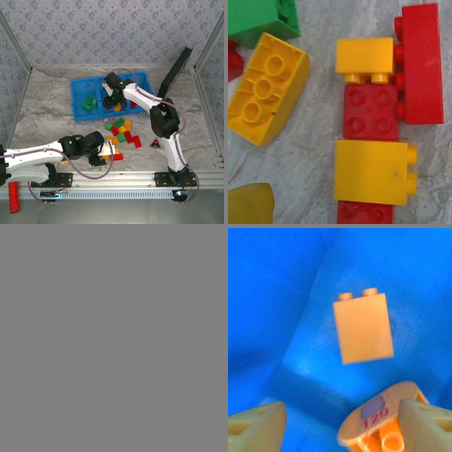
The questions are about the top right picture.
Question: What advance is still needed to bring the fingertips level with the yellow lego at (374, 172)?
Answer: 4.0 cm

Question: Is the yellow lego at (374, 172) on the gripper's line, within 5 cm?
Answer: Yes

